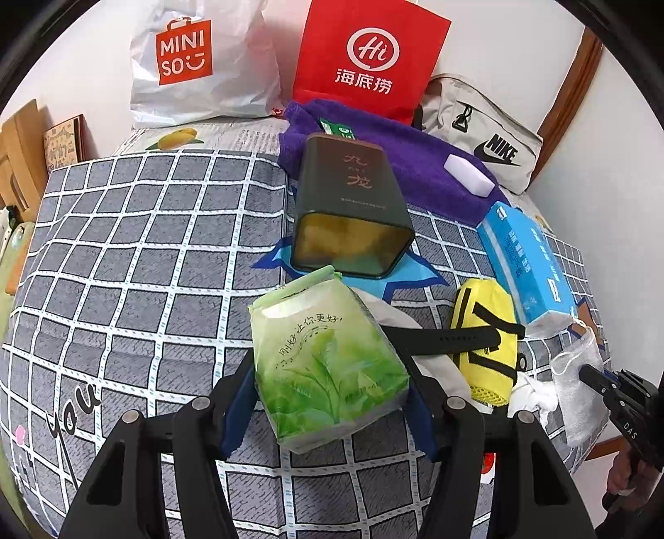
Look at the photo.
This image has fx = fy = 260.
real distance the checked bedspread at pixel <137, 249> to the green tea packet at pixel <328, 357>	18 centimeters
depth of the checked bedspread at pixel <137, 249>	17 centimeters
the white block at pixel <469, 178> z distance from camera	33 centimeters
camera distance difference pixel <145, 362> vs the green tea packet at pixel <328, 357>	3 centimeters
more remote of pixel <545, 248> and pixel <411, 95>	pixel <411, 95>
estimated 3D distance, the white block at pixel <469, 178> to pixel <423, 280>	24 centimeters
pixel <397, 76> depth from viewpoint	31 centimeters
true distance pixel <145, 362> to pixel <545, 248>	40 centimeters
